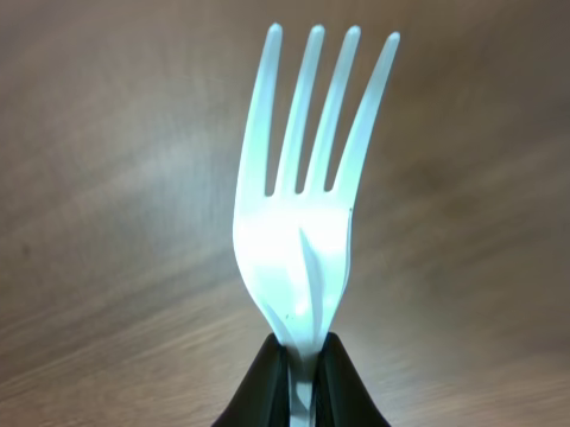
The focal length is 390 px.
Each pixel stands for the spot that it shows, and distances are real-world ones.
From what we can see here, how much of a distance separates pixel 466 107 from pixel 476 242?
57 millimetres

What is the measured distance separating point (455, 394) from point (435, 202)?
0.305 ft

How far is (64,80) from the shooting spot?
0.18 metres

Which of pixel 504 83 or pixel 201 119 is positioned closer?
pixel 504 83

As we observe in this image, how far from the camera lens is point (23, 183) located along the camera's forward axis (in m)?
0.20

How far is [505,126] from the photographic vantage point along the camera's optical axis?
150mm

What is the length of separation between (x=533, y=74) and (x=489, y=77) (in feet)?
0.05

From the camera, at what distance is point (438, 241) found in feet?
0.54

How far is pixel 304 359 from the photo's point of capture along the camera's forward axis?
0.296 feet

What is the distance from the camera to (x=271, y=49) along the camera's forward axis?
162 millimetres

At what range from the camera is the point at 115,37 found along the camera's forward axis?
17.5cm

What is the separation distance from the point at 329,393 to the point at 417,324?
0.405 feet

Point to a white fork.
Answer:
(299,225)

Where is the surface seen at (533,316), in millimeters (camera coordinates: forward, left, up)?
(162, -109, -45)

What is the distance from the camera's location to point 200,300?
7.59 inches

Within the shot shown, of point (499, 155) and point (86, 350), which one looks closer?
point (499, 155)

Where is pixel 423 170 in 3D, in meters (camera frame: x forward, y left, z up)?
(0.160, -0.059, 0.018)

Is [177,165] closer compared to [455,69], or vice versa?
[455,69]
